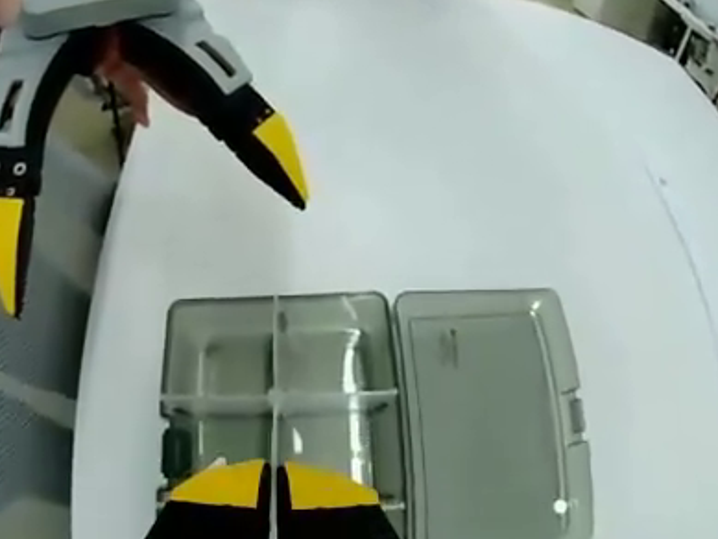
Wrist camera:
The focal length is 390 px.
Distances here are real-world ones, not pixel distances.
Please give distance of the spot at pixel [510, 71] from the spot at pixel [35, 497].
0.624 metres
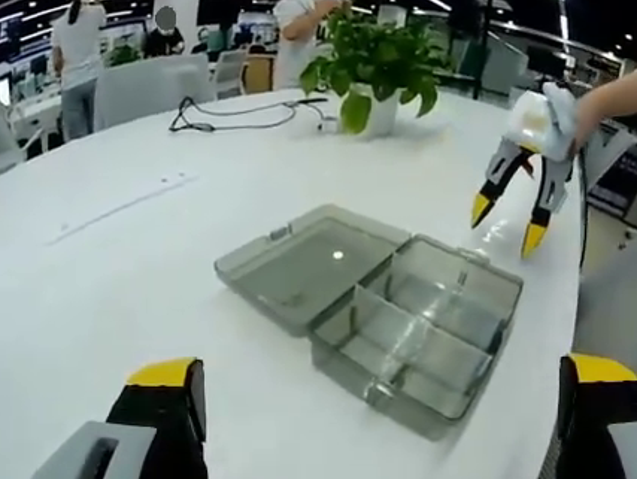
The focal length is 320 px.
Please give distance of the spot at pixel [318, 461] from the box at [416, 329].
0.141 metres
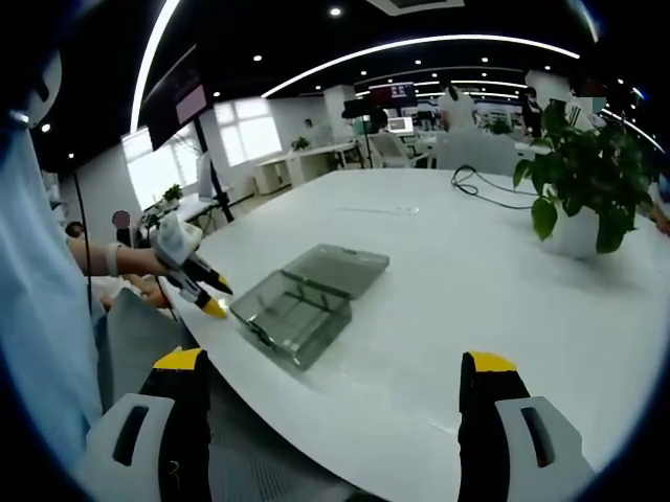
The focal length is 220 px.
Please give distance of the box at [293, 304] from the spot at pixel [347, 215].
0.368 metres
